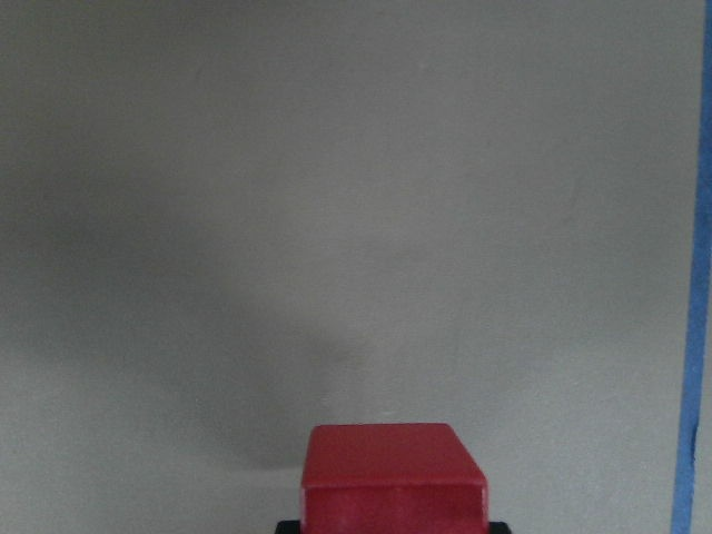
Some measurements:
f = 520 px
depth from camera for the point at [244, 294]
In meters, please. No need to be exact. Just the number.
0.22

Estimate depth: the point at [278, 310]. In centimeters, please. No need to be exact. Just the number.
22

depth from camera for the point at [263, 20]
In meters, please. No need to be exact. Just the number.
0.22

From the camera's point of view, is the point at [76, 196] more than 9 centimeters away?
Yes.

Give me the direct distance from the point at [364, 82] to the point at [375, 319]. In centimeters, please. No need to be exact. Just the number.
10

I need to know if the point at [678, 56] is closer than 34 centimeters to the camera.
Yes.

